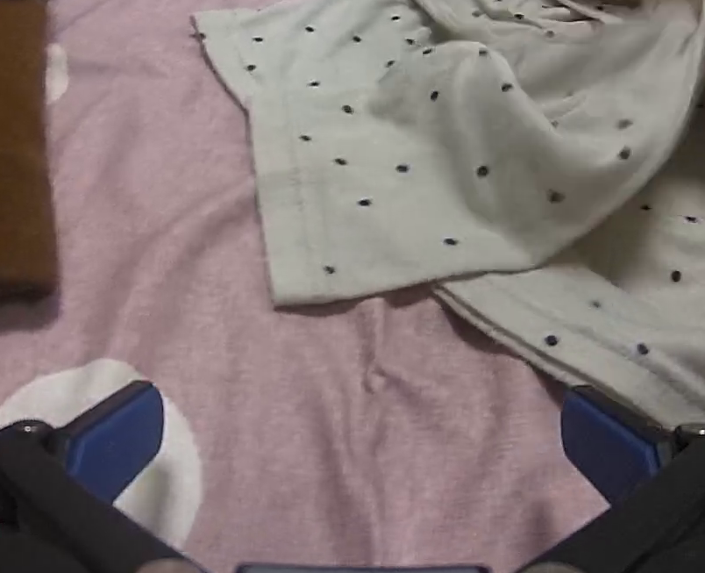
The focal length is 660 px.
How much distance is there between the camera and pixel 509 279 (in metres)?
0.20

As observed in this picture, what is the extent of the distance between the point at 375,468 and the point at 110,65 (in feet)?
0.65

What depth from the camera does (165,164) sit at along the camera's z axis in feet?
0.72

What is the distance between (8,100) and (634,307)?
8.66 inches

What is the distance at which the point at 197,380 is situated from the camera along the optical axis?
17.2 cm

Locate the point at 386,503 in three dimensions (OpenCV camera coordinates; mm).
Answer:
(9, 56, 164)

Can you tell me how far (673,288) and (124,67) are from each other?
0.23 metres

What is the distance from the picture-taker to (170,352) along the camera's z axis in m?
0.17

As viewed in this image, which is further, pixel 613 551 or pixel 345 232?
pixel 345 232

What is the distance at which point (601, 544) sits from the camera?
0.07 meters

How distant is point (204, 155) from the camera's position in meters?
0.23

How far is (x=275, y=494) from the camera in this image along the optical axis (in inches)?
6.33

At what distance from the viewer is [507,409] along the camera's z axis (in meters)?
0.18

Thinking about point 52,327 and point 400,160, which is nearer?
point 52,327

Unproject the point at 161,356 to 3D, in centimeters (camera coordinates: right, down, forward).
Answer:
(-5.2, 2.0, 17.4)

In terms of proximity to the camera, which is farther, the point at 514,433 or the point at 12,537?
the point at 514,433

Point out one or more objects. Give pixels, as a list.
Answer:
- dotted cream shirt [573, 125]

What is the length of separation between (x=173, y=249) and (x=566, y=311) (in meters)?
0.12
